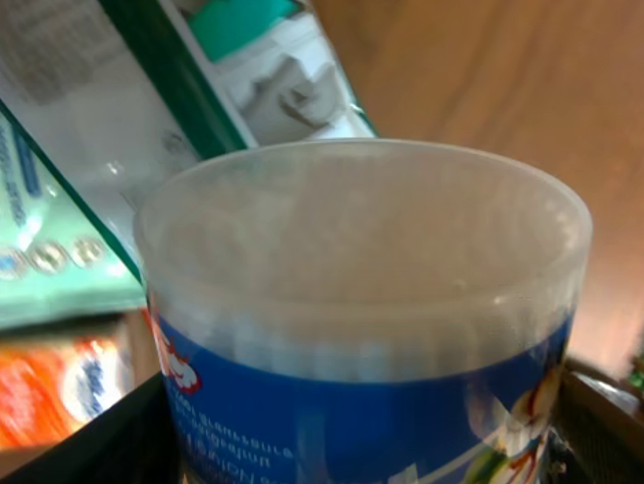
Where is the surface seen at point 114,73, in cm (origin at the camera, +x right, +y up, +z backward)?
(-8.2, 6.7, -18.1)

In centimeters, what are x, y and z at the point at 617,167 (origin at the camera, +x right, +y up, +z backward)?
(18.7, 4.7, -26.7)

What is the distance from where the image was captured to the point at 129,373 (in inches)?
8.78

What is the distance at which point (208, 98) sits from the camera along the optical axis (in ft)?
0.626

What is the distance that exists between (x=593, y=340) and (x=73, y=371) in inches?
12.37

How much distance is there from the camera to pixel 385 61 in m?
0.228

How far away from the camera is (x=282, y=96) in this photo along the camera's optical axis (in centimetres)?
19.8

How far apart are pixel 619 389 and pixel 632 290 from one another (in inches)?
2.88

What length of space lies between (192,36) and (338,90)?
0.215ft

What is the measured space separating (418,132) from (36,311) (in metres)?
0.205

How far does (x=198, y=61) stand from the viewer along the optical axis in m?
0.187

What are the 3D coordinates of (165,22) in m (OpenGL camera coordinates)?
(-0.062, 0.088, -0.182)

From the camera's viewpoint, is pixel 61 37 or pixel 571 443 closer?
pixel 571 443

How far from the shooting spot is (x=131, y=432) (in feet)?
0.241

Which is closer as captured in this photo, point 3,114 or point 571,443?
point 571,443

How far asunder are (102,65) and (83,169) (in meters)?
0.042

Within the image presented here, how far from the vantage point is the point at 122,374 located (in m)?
0.218

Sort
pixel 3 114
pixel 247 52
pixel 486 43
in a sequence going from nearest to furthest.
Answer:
pixel 3 114
pixel 247 52
pixel 486 43

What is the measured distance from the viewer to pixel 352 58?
0.224 meters

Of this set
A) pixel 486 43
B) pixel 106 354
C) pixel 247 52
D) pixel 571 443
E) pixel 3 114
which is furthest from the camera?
pixel 486 43

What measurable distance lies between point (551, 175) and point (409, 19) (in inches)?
4.79

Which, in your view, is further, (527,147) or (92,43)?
(527,147)

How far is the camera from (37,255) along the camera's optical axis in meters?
0.200
